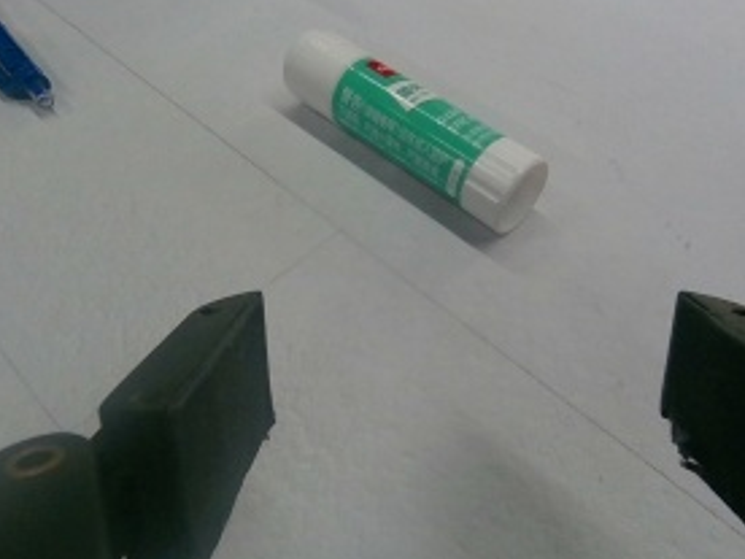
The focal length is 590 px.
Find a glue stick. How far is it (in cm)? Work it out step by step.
Location: (465, 160)
Edges: (391, 158), (433, 95)
Size in the image = sqrt((433 - 391)^2 + (158 - 95)^2) = 76 px
Physical size: about 2.3 cm
Depth = focal length * physical size / size in the image = 590 * 2.3 / 76 = 17.9 cm
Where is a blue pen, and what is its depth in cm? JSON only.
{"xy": [20, 79], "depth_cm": 21.2}
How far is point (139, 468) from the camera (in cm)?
6.5
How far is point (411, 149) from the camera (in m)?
0.181
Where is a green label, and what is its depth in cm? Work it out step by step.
Location: (392, 114)
Edges: (389, 155), (430, 92)
Size in the image = sqrt((430 - 389)^2 + (155 - 92)^2) = 75 px
Physical size: about 2.3 cm
Depth = focal length * physical size / size in the image = 590 * 2.3 / 75 = 18.1 cm
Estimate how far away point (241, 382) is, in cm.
8.5
